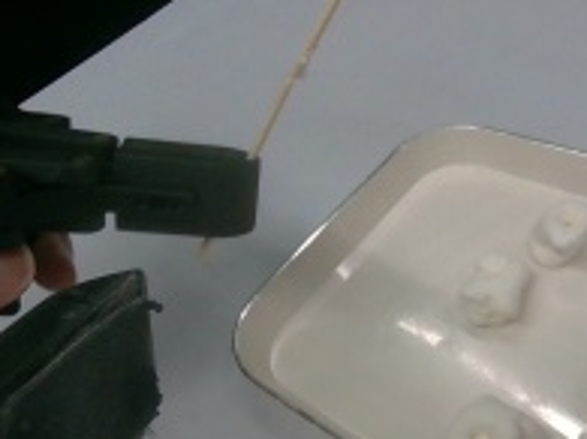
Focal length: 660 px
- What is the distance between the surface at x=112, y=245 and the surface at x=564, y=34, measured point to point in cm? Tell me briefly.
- Around 26.5 cm, point to point.
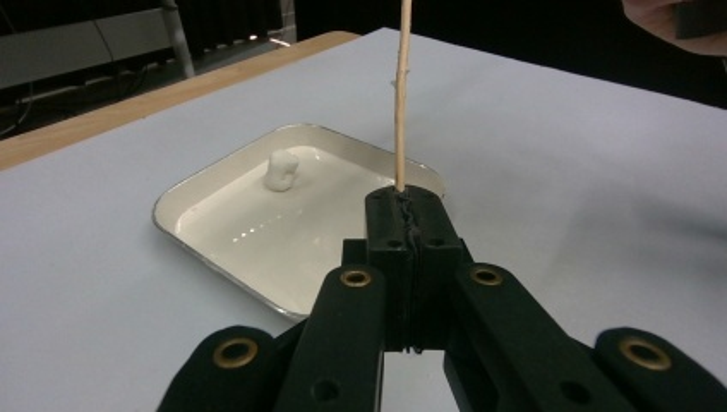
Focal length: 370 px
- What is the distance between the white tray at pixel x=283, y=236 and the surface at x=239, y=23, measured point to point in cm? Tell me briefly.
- Around 244.3 cm, point to point.
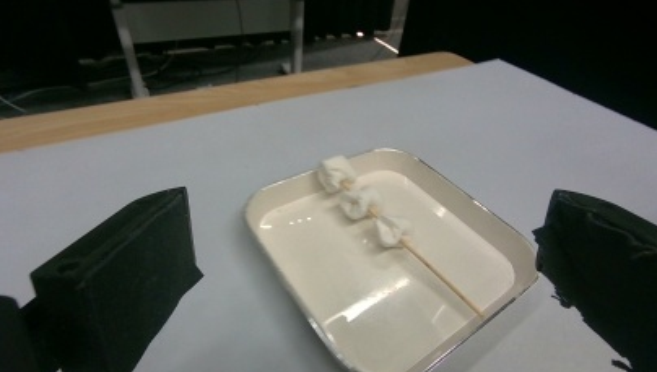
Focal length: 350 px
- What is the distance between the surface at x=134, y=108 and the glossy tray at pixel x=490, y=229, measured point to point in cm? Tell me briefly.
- Around 37.2 cm, point to point.
